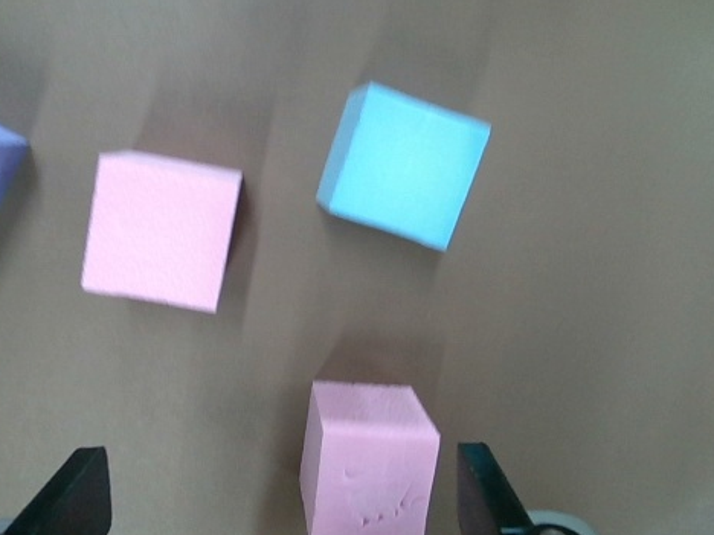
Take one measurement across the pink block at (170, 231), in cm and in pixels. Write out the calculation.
Real size ≈ 5.9 cm
Edges: (91, 218), (229, 241)
Size in the image = sqrt((229 - 91)^2 + (241 - 218)^2) = 140 px
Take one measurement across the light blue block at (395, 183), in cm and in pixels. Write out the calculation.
Real size ≈ 6.0 cm
Edges: (380, 229), (424, 102)
Size in the image = sqrt((424 - 380)^2 + (229 - 102)^2) = 134 px
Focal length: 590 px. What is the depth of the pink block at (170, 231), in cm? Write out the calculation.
Depth = focal length * real size / size in the image = 590 * 5.9 / 140 = 24.9 cm
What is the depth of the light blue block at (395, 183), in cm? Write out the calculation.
Depth = focal length * real size / size in the image = 590 * 6.0 / 134 = 26.4 cm
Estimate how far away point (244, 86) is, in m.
0.308
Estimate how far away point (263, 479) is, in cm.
34.9
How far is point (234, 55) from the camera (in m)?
0.304
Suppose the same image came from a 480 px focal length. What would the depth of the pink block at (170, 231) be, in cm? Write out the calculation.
Depth = focal length * real size / size in the image = 480 * 5.9 / 140 = 20.2 cm
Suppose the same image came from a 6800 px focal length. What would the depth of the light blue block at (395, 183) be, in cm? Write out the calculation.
Depth = focal length * real size / size in the image = 6800 * 6.0 / 134 = 304.5 cm
